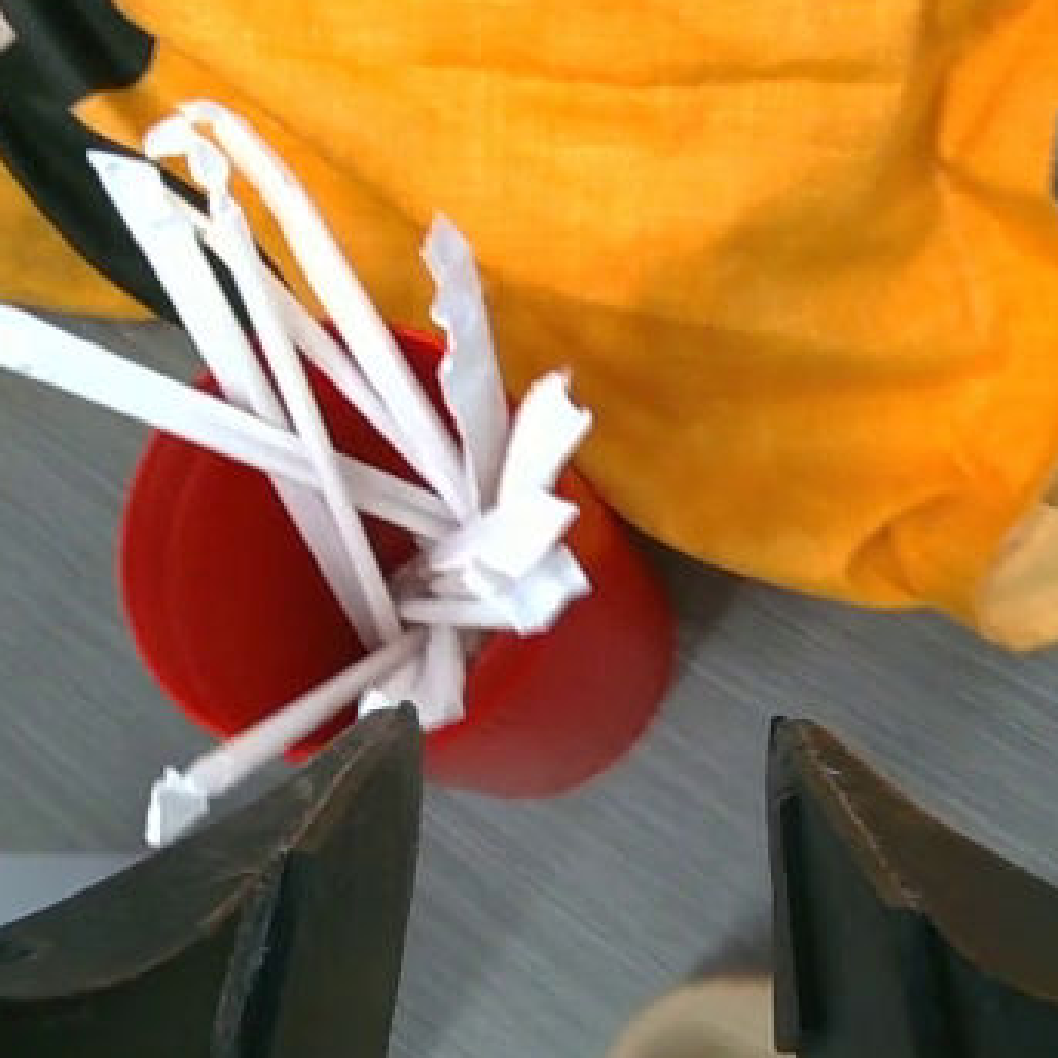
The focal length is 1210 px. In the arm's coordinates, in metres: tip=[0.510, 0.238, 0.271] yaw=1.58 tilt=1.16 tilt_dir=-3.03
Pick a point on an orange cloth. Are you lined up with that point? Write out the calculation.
Orange cloth: at (732, 109)
Where the gripper would land, going straight down: (777, 863)
Error right in the image ≈ 0.010 m (measured in the arm's xy plane; from this camera angle, the point appears left of the landing spot)
Error up in the image ≈ 0.161 m
Image right, in the arm's axes = (cos(yaw), sin(yaw)) = (cos(1.58), sin(1.58)) = (-0.009, 1.000)
Image up, in the arm's axes = (-sin(yaw), cos(yaw)) = (-1.000, -0.009)
Move = error right * image right + error up * image up = 0.010 * (-0.009, 1.000) + 0.161 * (-1.000, -0.009) = (-0.161, 0.009) m
Goal = tip + move = (0.510, 0.238) + (-0.161, 0.009) = (0.349, 0.247) m
Length of the move = sqrt((-0.161)^2 + 0.009^2) = 0.161 m
Lined up (within 0.02 m)? 0.161 >= 0.02, so no
